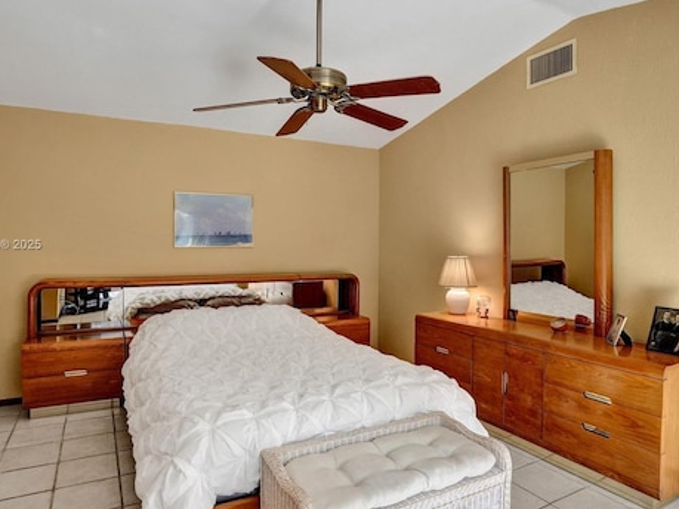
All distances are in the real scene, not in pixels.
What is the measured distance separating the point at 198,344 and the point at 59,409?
1417mm

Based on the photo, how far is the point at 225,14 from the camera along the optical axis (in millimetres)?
2786

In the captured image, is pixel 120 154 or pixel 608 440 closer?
pixel 608 440

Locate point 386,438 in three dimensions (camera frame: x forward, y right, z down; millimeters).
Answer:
(2055, 206, 813)

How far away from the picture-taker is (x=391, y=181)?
5.15m

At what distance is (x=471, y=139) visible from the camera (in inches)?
161

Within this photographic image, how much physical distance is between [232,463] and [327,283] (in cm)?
312

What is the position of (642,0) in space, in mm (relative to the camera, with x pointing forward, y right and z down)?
(2858, 1862, -1563)

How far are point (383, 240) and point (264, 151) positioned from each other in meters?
1.68

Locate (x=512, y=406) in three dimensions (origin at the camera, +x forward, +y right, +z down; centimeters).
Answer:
(323, 119, 104)

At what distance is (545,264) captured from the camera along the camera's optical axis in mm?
3484

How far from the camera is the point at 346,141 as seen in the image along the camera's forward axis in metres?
5.02

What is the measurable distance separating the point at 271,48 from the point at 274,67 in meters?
1.31

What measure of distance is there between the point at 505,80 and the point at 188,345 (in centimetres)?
320

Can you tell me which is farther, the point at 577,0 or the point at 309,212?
the point at 309,212

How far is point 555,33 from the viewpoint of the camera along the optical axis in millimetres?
3338

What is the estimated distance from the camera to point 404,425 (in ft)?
7.05

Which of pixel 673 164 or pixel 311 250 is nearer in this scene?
pixel 673 164

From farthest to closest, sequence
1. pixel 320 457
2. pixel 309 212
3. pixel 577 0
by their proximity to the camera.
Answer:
pixel 309 212
pixel 577 0
pixel 320 457

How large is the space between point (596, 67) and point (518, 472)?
2.68 metres

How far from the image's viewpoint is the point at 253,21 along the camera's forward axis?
286 centimetres

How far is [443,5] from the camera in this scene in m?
2.86

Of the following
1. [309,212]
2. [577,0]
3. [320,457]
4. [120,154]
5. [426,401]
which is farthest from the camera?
[309,212]
